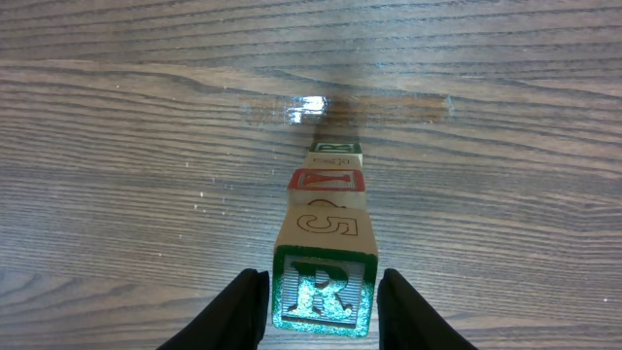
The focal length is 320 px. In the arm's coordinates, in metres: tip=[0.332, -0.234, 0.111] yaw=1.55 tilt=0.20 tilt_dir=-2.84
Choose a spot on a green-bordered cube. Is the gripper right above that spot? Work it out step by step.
Green-bordered cube: pixel (325, 266)
Going straight down, the gripper lands at: (309, 287)
Gap right in the picture ≈ 0.005 m
Gap up in the picture ≈ 0.009 m
Picture right, in the arm's axes = (cos(yaw), sin(yaw)) = (cos(1.55), sin(1.55)) = (0.021, 1.000)
Picture up, in the arm's axes = (-sin(yaw), cos(yaw)) = (-1.000, 0.021)
Move = gap right × picture right + gap up × picture up = 0.005 × (0.021, 1.000) + 0.009 × (-1.000, 0.021) = (-0.009, 0.005) m
New position = tip + move = (0.332, -0.234) + (-0.009, 0.005) = (0.323, -0.229) m
Distance to move = √((-0.009)² + 0.005²) = 0.010 m
Lined up (within 0.02 m)? 0.010 < 0.02, so yes
